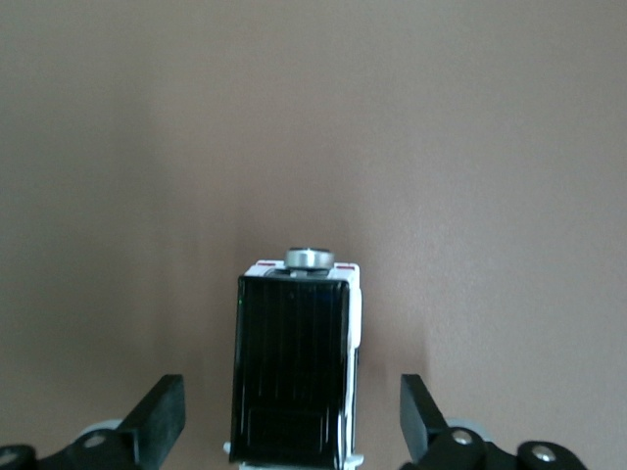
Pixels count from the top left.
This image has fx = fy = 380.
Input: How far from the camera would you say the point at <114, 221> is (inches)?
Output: 8.1 in.
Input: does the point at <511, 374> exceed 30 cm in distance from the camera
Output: No.
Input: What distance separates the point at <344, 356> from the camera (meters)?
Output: 0.138 m.
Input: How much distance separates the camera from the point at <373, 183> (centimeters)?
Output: 19.4 cm.
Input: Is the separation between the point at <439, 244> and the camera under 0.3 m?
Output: Yes.
